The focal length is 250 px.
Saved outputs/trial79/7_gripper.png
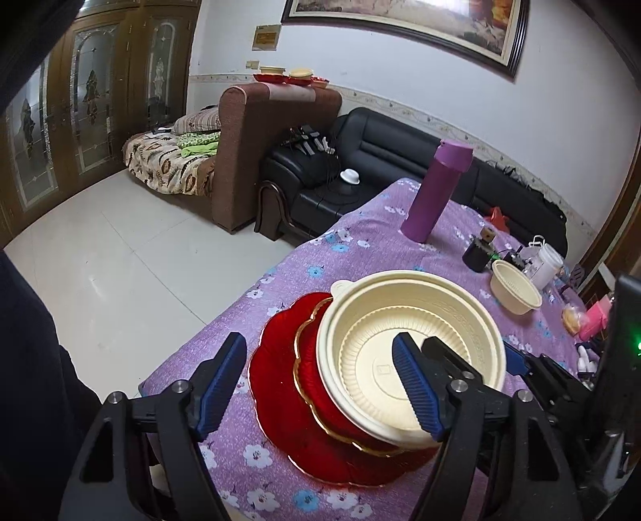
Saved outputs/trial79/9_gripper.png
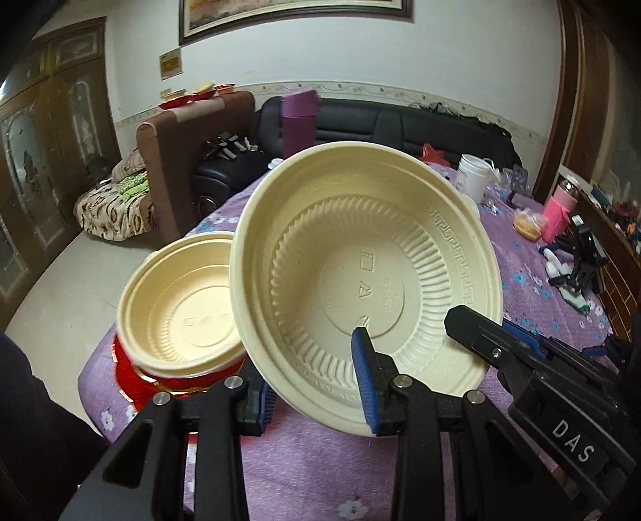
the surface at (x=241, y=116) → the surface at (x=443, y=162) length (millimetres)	1399
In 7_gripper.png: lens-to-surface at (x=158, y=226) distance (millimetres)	1443
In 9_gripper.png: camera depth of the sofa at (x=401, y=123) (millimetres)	1275
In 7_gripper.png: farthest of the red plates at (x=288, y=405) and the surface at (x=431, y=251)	surface at (x=431, y=251)
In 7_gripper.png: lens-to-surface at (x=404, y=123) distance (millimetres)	1499
